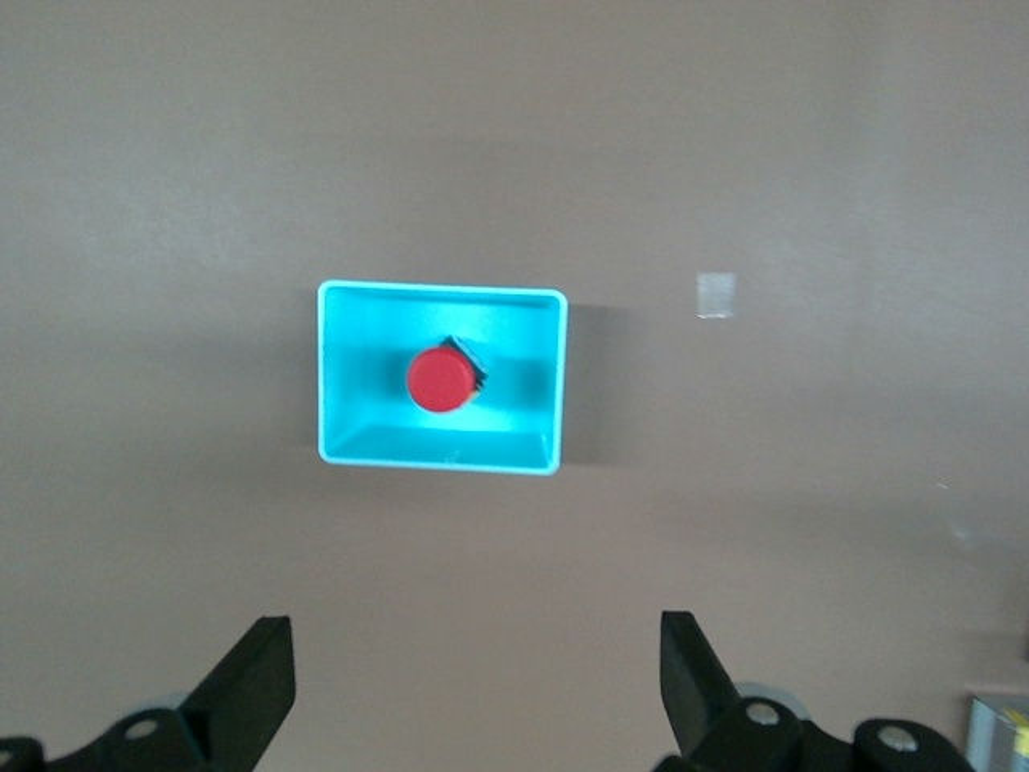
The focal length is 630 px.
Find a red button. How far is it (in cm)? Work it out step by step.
Position in the image: (441, 373)
Opposite edges: (407, 378), (475, 378)
Size in pixels = 475 − 407 = 68 px
True size ≈ 3.8 cm
Depth = focal length × true size ÷ size in pixels = 630 × 3.8 ÷ 68 = 35.2 cm
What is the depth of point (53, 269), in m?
0.434
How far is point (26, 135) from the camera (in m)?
0.421
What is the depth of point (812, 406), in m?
0.428
